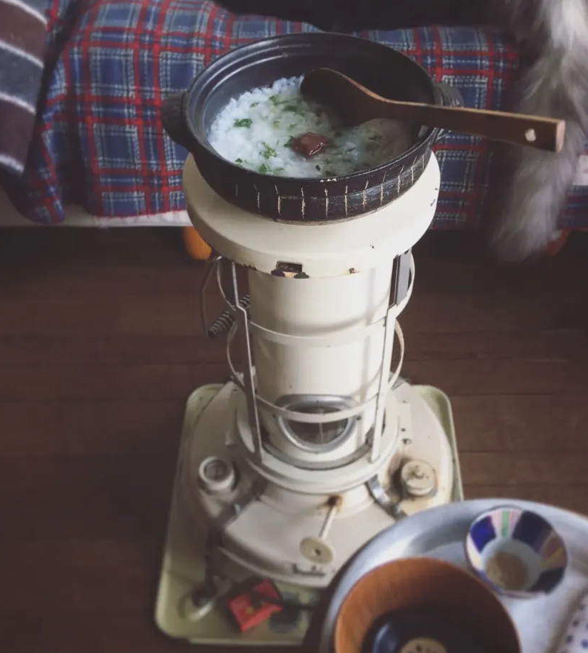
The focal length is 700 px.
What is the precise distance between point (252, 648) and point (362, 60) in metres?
0.87

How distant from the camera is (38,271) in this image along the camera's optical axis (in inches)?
66.3

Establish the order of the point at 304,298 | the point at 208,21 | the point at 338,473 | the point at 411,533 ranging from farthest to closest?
the point at 208,21
the point at 338,473
the point at 304,298
the point at 411,533

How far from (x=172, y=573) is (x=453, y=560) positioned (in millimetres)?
665

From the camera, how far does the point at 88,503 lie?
1.26 m

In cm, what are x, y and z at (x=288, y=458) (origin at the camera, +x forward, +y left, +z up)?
(109, 1, -21)

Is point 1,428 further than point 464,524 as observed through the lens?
Yes

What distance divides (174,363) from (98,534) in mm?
395

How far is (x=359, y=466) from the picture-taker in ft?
3.56

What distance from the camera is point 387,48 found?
811 mm

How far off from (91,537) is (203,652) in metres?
0.29

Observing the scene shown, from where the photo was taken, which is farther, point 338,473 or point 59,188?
point 59,188

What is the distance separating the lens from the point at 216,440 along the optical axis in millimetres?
1235

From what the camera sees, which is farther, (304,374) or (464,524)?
(304,374)

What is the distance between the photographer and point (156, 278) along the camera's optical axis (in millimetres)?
1655

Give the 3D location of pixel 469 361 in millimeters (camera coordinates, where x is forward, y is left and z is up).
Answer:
(1471, -369, -73)

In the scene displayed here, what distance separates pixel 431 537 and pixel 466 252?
1168 mm

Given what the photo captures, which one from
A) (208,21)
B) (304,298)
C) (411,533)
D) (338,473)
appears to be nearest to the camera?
(411,533)

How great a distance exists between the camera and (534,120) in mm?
613

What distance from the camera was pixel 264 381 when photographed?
3.29 ft

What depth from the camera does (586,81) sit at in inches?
48.9

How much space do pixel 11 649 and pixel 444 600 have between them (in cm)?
85

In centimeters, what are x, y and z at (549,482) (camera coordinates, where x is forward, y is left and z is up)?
(128, -47, -28)
